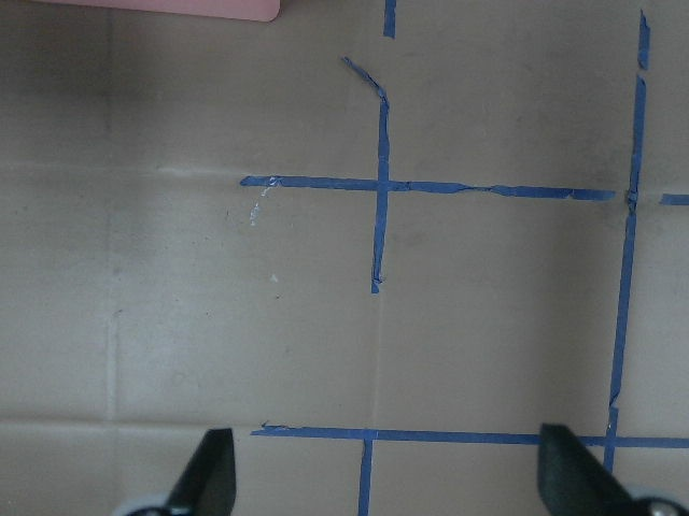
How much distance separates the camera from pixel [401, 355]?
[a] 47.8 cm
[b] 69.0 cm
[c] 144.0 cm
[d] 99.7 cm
a
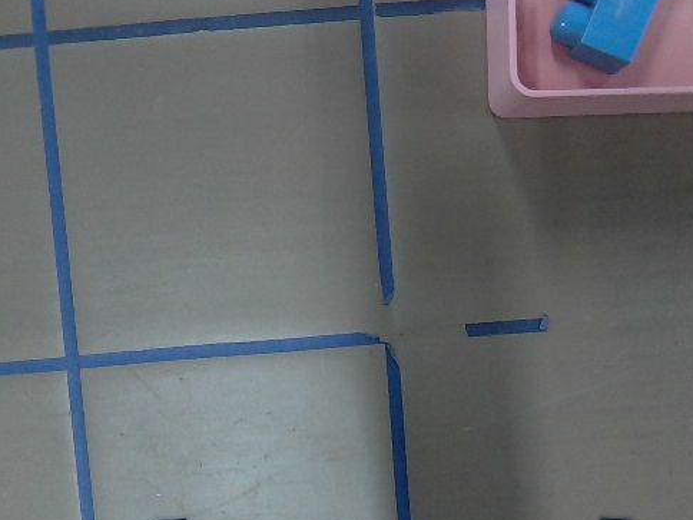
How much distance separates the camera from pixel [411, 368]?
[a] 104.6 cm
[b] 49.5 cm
b
